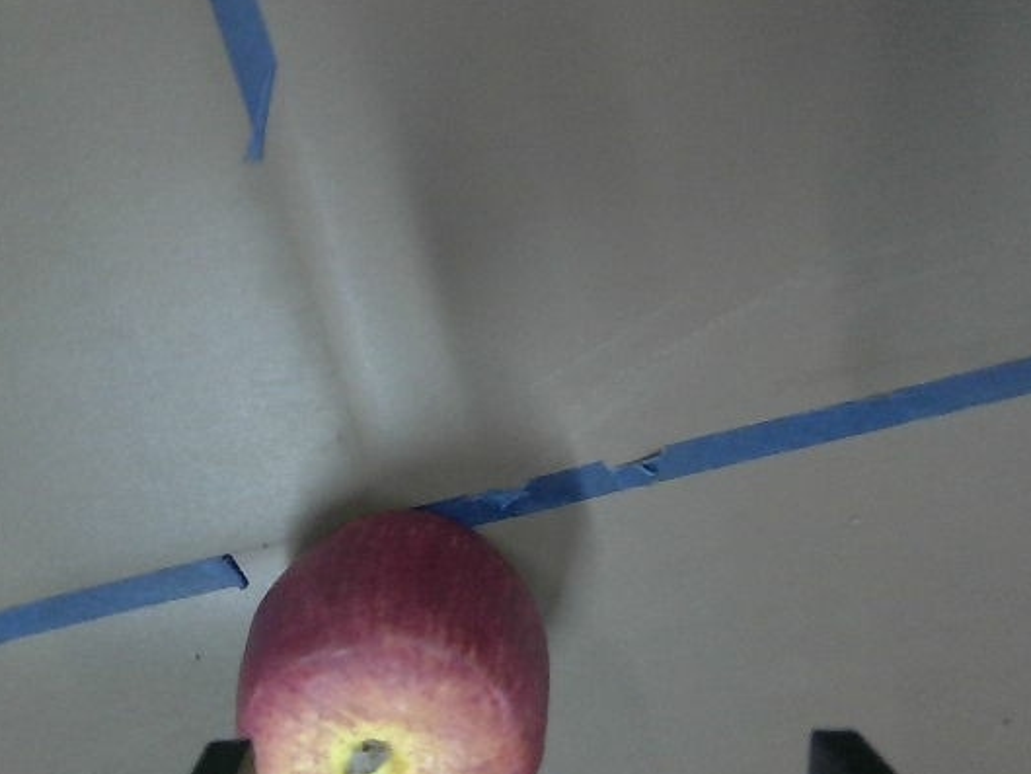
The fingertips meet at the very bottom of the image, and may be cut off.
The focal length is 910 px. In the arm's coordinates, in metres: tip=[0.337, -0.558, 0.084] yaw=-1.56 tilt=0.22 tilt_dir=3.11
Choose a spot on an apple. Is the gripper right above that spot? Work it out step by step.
Apple: pixel (392, 677)
Going straight down, the gripper lands at: (516, 641)
Offset right in the picture ≈ -0.026 m
Offset up in the picture ≈ 0.000 m
Picture right, in the arm's axes = (cos(yaw), sin(yaw)) = (cos(-1.56), sin(-1.56)) = (0.011, -1.000)
Picture up, in the arm's axes = (-sin(yaw), cos(yaw)) = (1.000, 0.011)
Move = offset right × picture right + offset up × picture up = -0.026 × (0.011, -1.000) + 0.000 × (1.000, 0.011) = (0.000, 0.026) m
Target = tip + move = (0.337, -0.558) + (0.000, 0.026) = (0.337, -0.532) m
Distance to move = √(0.000² + 0.026²) = 0.026 m
Lined up (within 0.02 m)? 0.026 ≥ 0.02, so no
